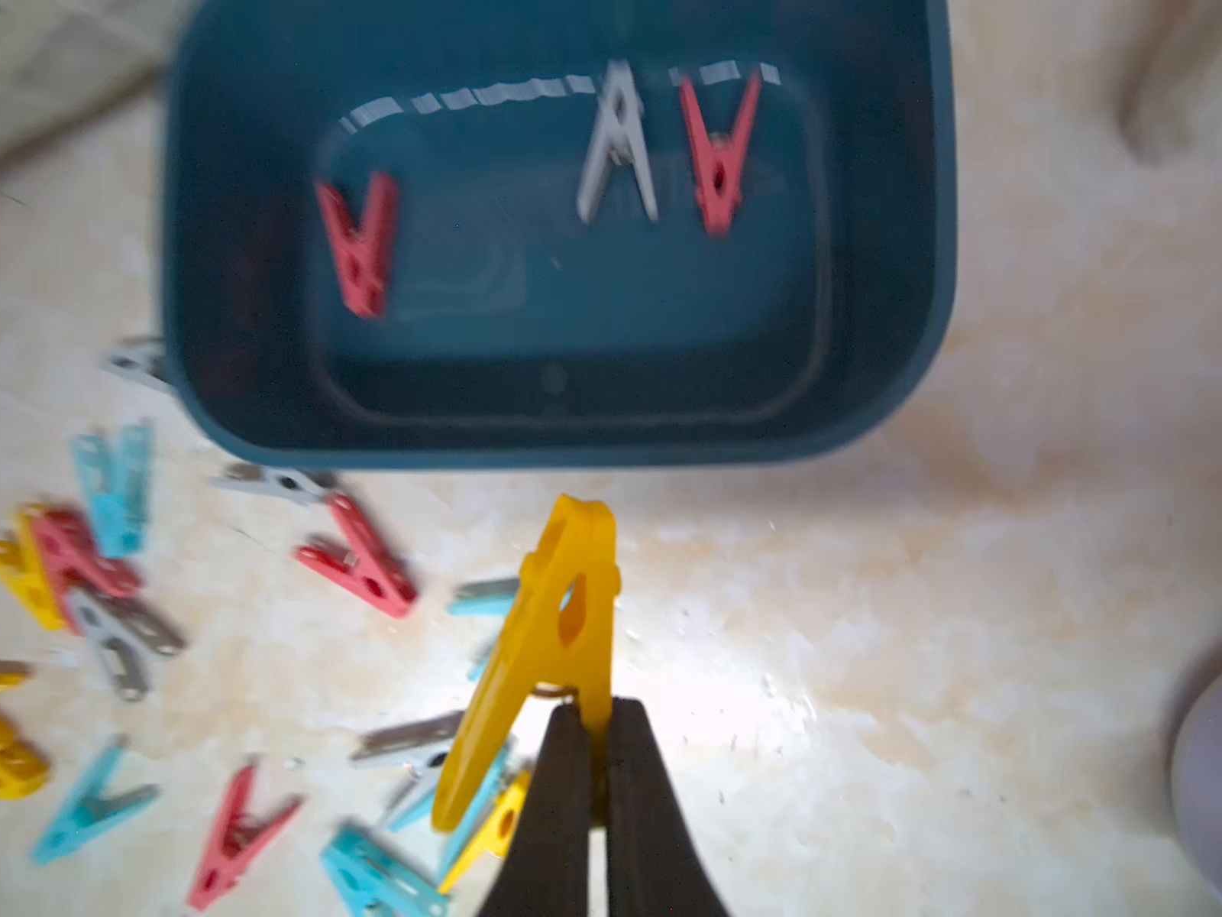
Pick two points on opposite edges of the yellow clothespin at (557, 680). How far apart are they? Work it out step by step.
True size ≈ 2.2 cm
Endpoints: (491, 655), (611, 701)
Apparent size = √((611 - 491)² + (701 - 655)²) = 129 px
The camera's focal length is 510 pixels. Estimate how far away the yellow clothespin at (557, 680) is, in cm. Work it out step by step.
Distance = focal length × true size / apparent size = 510 × 2.2 / 129 = 8.7 cm
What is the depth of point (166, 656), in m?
0.231
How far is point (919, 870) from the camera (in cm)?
19.4
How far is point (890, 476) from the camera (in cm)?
20.0
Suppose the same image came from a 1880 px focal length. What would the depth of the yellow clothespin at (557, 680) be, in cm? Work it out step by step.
Distance = focal length × true size / apparent size = 1880 × 2.2 / 129 = 32.1 cm
